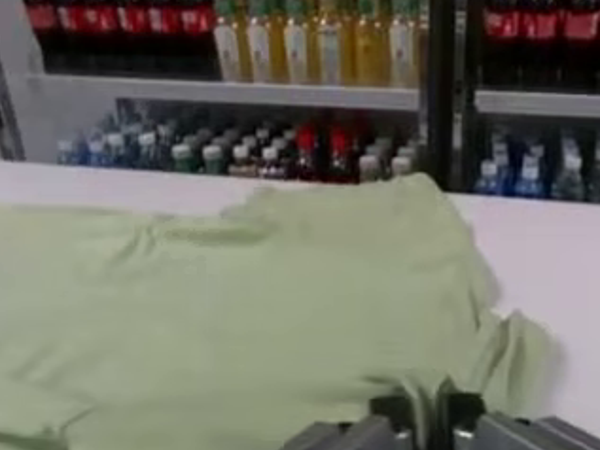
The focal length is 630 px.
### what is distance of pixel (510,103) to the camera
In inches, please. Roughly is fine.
45 in.

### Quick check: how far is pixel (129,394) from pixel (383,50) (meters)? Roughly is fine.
1.03 m.

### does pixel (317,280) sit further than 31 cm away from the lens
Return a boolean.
True

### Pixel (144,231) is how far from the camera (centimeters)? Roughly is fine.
51 cm.

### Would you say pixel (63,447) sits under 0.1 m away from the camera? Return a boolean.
False

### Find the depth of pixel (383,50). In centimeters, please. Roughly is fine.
124 cm.

